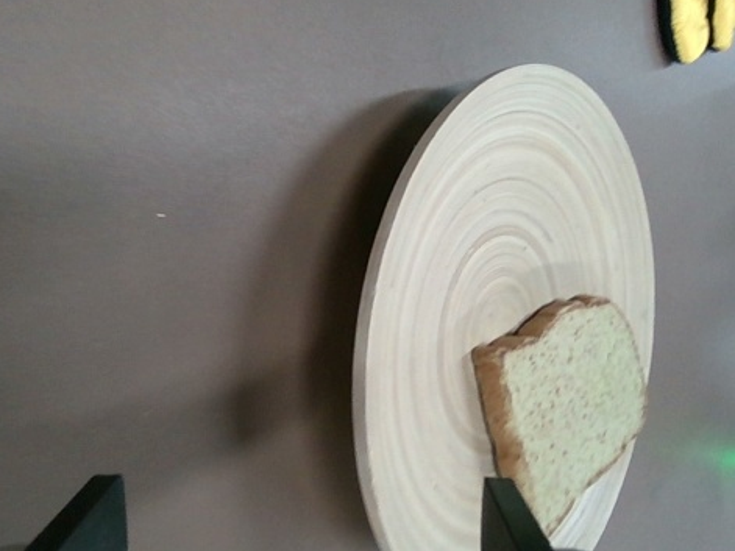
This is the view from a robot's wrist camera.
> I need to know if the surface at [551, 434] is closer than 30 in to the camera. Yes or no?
Yes
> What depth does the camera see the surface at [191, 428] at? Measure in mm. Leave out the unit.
225
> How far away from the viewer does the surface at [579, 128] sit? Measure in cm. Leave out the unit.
37.7
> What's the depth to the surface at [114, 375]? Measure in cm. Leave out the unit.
20.2
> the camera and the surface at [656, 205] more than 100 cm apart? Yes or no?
No
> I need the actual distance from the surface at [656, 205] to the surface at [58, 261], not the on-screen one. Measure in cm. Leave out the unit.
53.4
